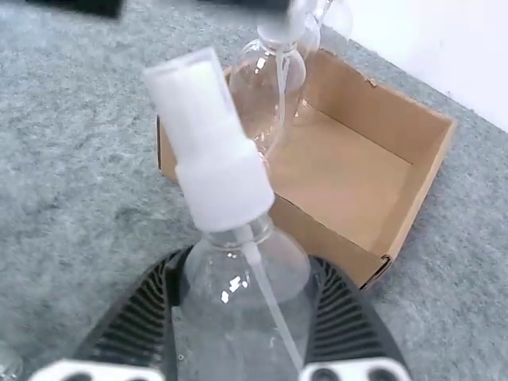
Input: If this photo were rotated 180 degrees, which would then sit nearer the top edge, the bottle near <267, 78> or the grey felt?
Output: the grey felt
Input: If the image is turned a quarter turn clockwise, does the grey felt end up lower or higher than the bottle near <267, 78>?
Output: higher
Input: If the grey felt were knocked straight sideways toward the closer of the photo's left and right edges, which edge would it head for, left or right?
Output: left
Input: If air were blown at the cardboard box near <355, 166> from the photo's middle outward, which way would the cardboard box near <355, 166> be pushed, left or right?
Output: right
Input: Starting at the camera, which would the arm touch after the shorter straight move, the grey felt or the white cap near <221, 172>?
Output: the white cap
